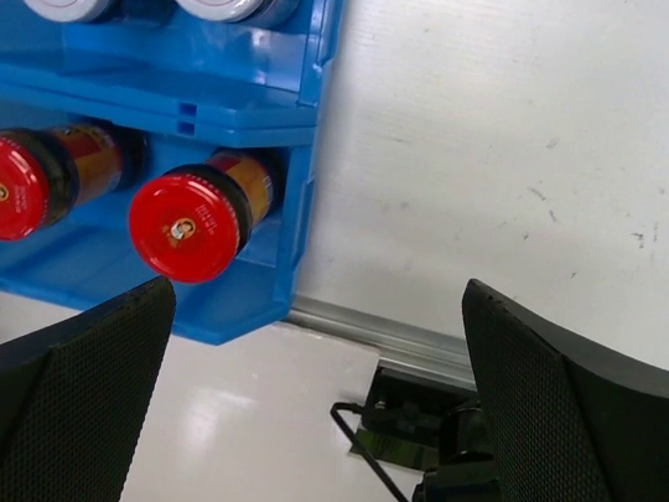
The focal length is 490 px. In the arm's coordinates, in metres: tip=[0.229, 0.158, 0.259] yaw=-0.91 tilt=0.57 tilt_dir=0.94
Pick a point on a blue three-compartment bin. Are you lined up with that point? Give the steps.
Blue three-compartment bin: pixel (203, 84)
Spot straight below the gripper: (385, 151)
Error right in the picture ~ -0.123 m
Error up in the picture ~ 0.051 m
Picture right, in the arm's axes = (cos(yaw), sin(yaw)) = (cos(-0.91), sin(-0.91)) = (0.614, -0.790)
Picture up, in the arm's axes = (-sin(yaw), cos(yaw)) = (0.790, 0.614)
Move = error right * picture right + error up * picture up = -0.123 * (0.614, -0.790) + 0.051 * (0.790, 0.614) = (-0.035, 0.128) m
Goal = tip + move = (0.229, 0.158) + (-0.035, 0.128) = (0.194, 0.286) m
Distance to move = sqrt((-0.035)**2 + 0.128**2) = 0.133 m
Lined up (within 0.02 m)? 0.133 >= 0.02, so no
